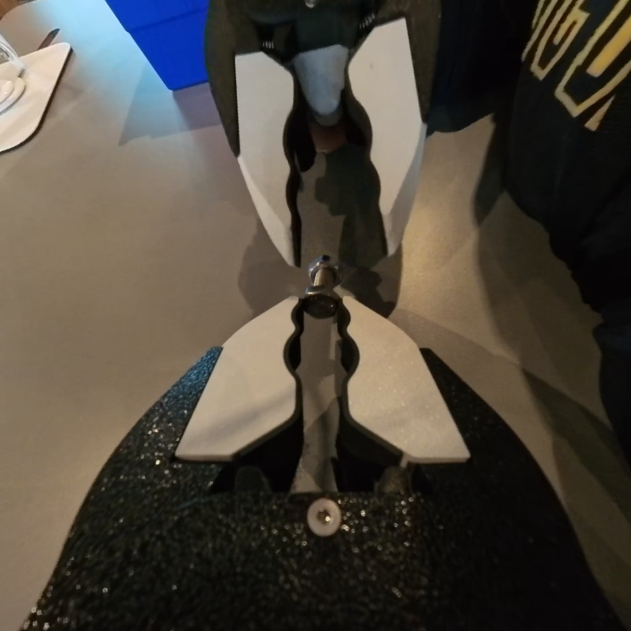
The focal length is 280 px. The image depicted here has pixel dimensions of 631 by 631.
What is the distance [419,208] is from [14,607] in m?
0.30

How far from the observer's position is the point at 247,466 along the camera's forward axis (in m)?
0.06

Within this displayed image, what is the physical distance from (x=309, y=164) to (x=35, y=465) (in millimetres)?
243

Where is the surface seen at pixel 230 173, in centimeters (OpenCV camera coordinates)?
(-7.0, -11.6, 23.8)

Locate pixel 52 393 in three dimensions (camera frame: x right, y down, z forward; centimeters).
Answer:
(-16.8, 5.1, 18.3)

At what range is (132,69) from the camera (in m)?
0.35

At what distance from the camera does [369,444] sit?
0.07 metres

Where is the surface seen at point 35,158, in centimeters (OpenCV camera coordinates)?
(-29.6, -16.5, 31.0)

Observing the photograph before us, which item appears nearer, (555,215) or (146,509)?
(146,509)

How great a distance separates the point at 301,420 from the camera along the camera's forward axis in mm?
75

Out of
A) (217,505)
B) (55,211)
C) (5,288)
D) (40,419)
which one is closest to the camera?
(217,505)

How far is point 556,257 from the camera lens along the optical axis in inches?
6.07

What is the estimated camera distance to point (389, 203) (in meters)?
0.13

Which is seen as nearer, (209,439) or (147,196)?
(209,439)

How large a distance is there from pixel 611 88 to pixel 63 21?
0.73 m

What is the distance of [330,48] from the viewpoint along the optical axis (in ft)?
0.45

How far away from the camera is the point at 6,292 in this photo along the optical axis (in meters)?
0.23

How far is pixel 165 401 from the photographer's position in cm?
7.6

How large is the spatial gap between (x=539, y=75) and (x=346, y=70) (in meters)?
0.09

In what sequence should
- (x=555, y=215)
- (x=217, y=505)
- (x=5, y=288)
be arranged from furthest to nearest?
(x=5, y=288) → (x=555, y=215) → (x=217, y=505)

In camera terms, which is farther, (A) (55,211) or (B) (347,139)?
(A) (55,211)

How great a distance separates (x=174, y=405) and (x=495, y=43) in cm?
27.2

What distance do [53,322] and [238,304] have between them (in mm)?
142
